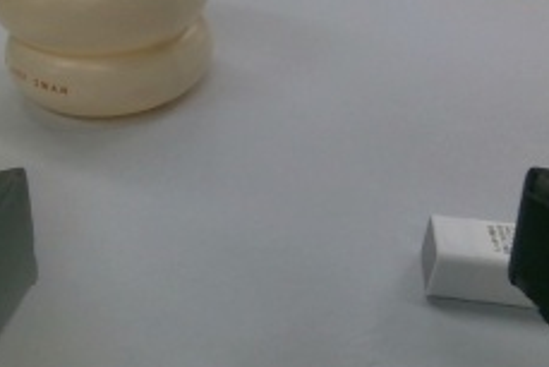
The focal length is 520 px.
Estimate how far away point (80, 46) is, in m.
0.22
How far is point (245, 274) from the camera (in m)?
0.17
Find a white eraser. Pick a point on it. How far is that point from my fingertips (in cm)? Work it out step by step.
Where the fingertips would meet: at (265, 183), depth ≈ 11.2 cm
White eraser: at (466, 243), depth ≈ 15.4 cm
Forward = object depth − fingertip depth = 15.4 − 11.2 = 4.2 cm
Right of the fingertips ≈ 6.3 cm
Down from the fingertips ≈ 2.0 cm
Distance = √(forward² + right² + down²) = √(4.2² + 6.3² + 2.0²) = 7.8 cm
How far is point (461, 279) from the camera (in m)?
0.15
